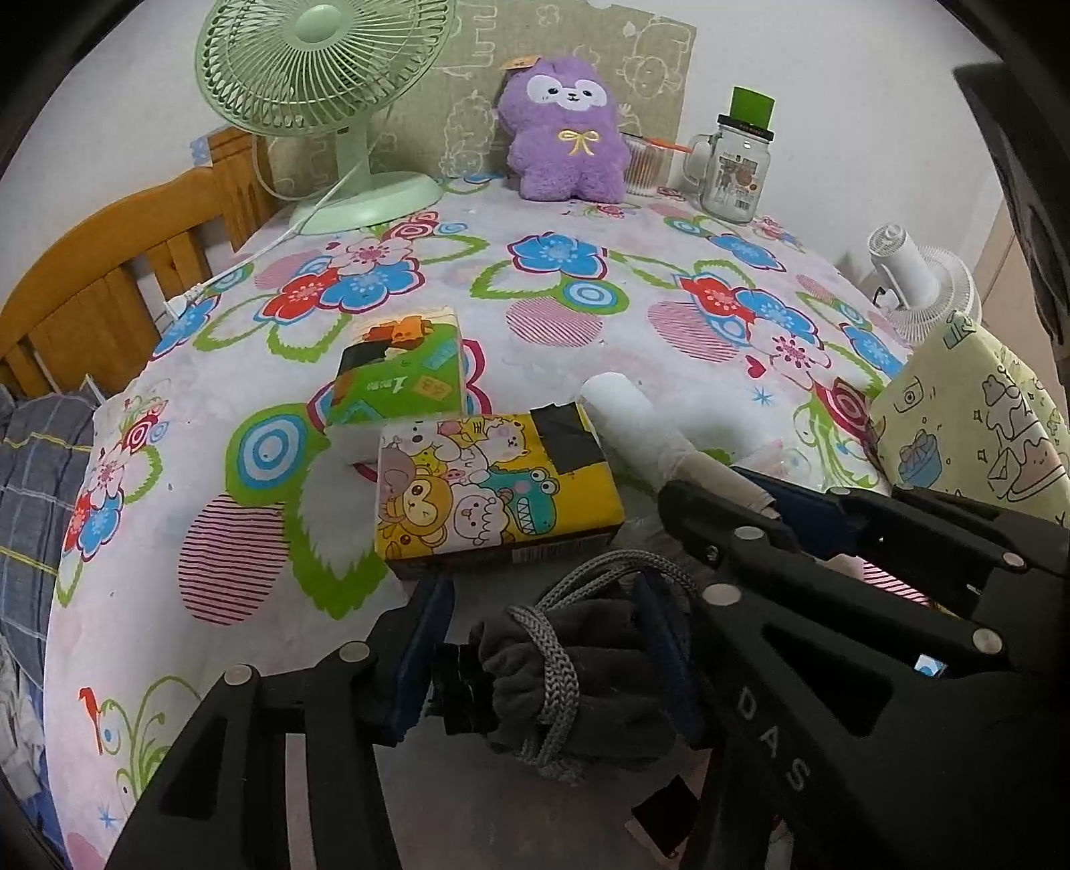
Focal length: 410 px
Q: How long does the yellow cartoon tissue pack at (495, 489) measure from end to end (inches)?
A: 2.9
Q: Find which of the green tissue pack at (402, 375) and the dark grey drawstring pouch lies farther from the camera.
A: green tissue pack
Q: So how far away from us is the yellow cartoon tissue pack at (495, 489) in this picture (inches)?
A: 4.8
